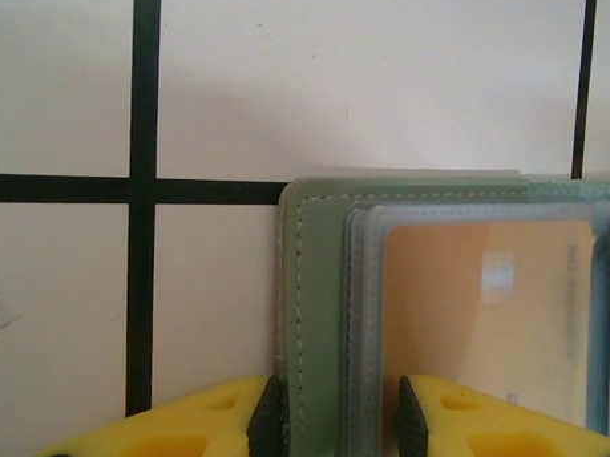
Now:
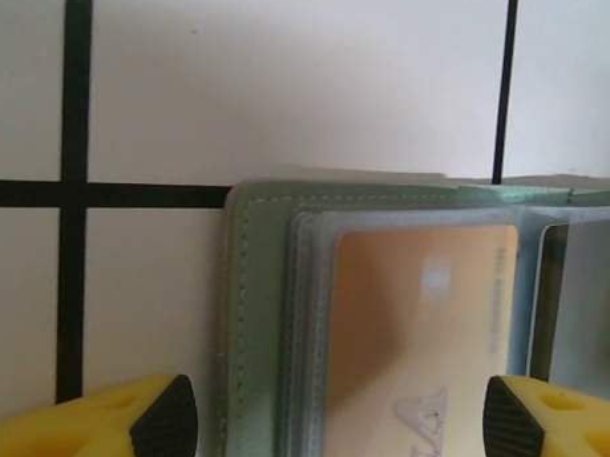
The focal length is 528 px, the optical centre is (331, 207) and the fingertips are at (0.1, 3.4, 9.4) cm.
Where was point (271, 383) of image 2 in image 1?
[332, 386]
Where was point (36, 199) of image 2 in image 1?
[107, 195]
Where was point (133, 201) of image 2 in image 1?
[198, 197]
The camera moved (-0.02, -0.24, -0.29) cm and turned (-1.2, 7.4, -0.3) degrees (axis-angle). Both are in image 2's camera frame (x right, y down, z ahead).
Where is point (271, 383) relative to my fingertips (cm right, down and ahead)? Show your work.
Same point in image 1: (332, 386)
Lens distortion: small
Corrected for the turn = (332, 386) rotated by (1.2, -7.4, 0.3) degrees = (263, 375)
Parallax in x = 263 − 271 = -8 px, too small to triangulate
Depth ≈ 9.6 cm
Right of the camera = (x − centre x) × depth / focal length = (271 − 331) × 9.6 / 528 = -1.1 cm
Down from the camera = (y − centre y) × depth / focal length = (383 − 207) × 9.6 / 528 = 3.2 cm
Offset = (right, down, depth) − fingertips = (-1.1, 3.2, 9.6) − (0.1, 3.4, 9.4) = (-1.2, -0.2, 0.2) cm
Is that point where the fingertips would close? yes
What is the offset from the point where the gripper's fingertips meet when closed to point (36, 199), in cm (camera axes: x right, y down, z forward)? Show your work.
Same point in image 1: (107, 195)
Lens distortion: small
Corrected for the turn = (107, 195) rotated by (1.2, -7.4, 0.3) degrees = (21, 181)
Parallax in y = 181 − 199 = -18 px
Pixels from centre = 181 − 207 = -26 px
Depth = (focal length × move down − pixels from centre × move ahead) / parallax = (528 × (-0.24) − (-26) × (-0.29)) / (-18) = (-126.72 − 7.54) / (-18) = -134.26 / (-18) = 7.5 cm
Right of the camera = (x − centre x) × depth / focal length = (36 − 331) × 7.5 / 528 = -4.2 cm
Down from the camera = (y − centre y) × depth / focal length = (199 − 207) × 7.5 / 528 = -0.1 cm
Offset = (right, down, depth) − fingertips = (-4.2, -0.1, 7.5) − (0.1, 3.4, 9.4) = (-4.3, -3.5, -1.9) cm
Is that point where the fingertips would close? no
